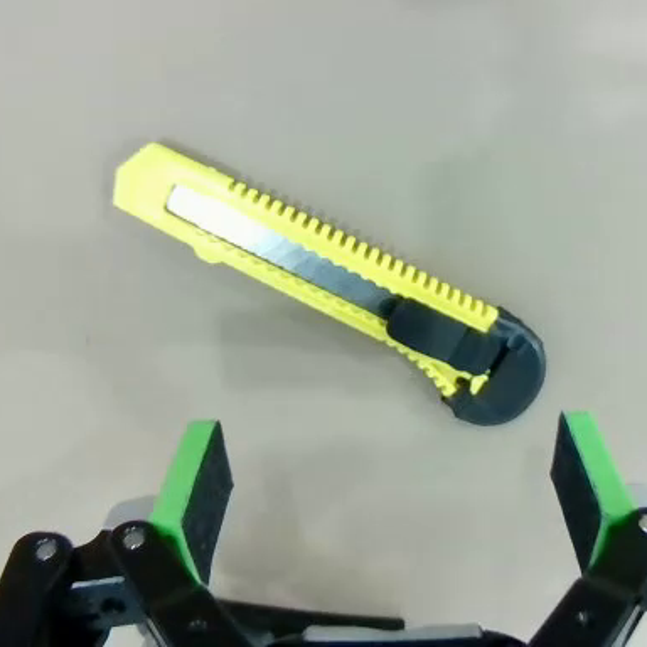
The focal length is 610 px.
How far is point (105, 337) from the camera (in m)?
0.191
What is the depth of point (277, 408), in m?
0.199
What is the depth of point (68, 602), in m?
0.085
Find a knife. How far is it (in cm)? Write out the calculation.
Pixel: (332, 287)
Edge pixels: (137, 151), (534, 397)
Apparent span = √((534 - 137)² + (397 - 151)²) = 467 px
True span ≈ 14.4 cm
Depth = focal length × true span / apparent span = 610 × 14.4 / 467 = 18.8 cm
